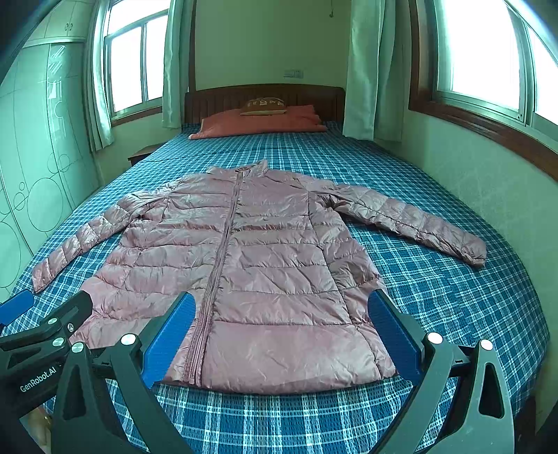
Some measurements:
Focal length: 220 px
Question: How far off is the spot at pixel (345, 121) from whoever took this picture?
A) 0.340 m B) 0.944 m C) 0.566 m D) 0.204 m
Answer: B

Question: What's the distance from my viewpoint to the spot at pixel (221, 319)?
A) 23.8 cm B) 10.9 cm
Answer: A

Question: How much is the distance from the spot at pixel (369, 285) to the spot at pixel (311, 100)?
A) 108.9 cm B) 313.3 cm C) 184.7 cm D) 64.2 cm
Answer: C

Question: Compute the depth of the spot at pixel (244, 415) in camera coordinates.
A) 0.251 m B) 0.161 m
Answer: B

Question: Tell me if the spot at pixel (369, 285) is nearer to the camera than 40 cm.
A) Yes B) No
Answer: A

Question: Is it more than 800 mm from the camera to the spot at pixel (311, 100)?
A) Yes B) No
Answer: A

